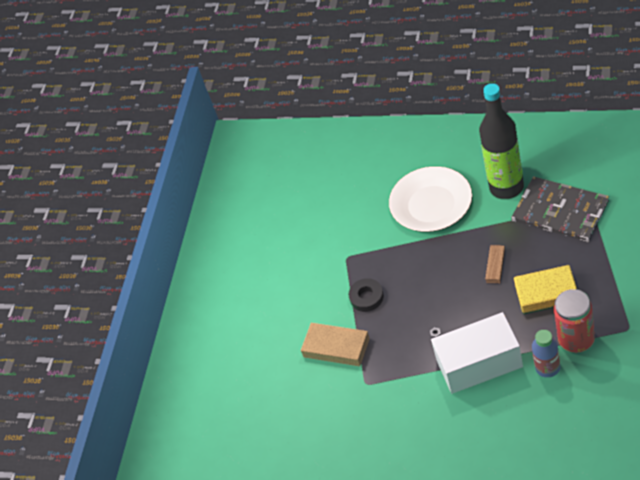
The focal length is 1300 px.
Input: Between the jar at (574, 320) and the box at (477, 353), how far is it, in feet? Tell me briefly.
Output: Best guess: 0.6 feet.
Input: Guess how far the jar at (574, 320) is from the lens. Use feet. Tell me briefly.
Output: Somewhere near 8.0 feet.
Input: Find the depth of point (550, 365). Use feet. Answer in a sentence.
Output: I'd estimate 8.1 feet.
Input: Range to the book at (560, 208), in feet? Answer in a sentence.
Output: It's roughly 9.0 feet from the lens.
Input: From the camera's point of view, is point (484, 370) or point (591, 12) farther away? Answer in a sentence.
Output: That's point (591, 12).
Input: What is the distance between the camera and the box at (477, 353), in feet? Answer in a sentence.
Output: The camera is 8.1 feet from the box at (477, 353).
